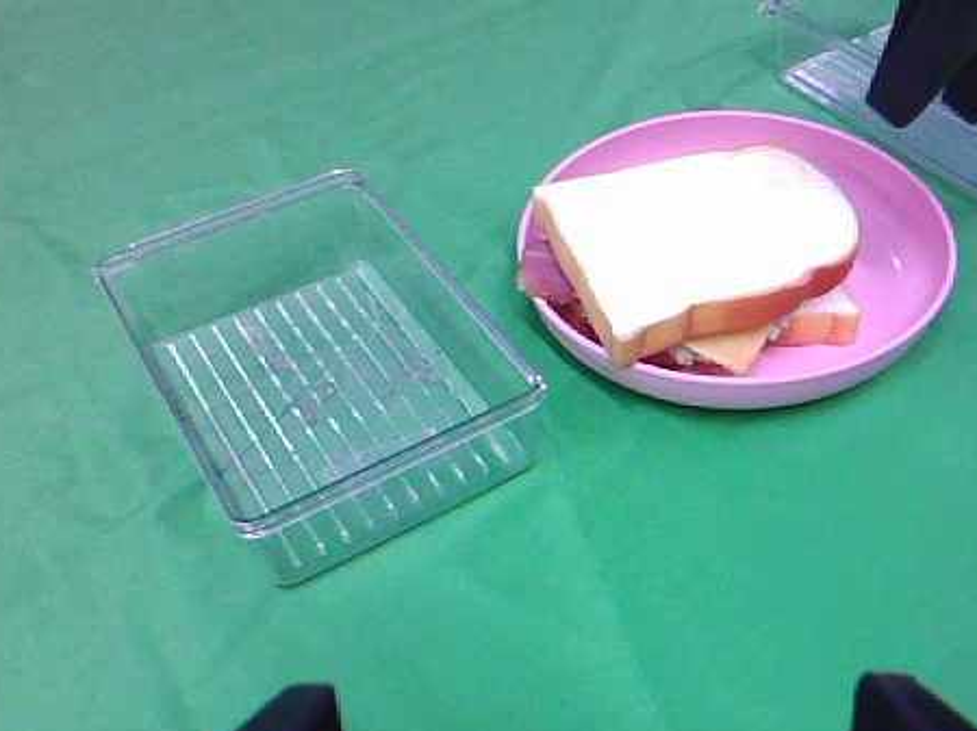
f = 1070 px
(1) Moving the bread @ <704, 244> toward the pink plate @ <906, 270>: is that a move to the left or to the right in this view?
Solution: right
(2) Would the bread be narrow enough to fit between fingers spread 9 cm apart? Return a boolean.
Solution: false
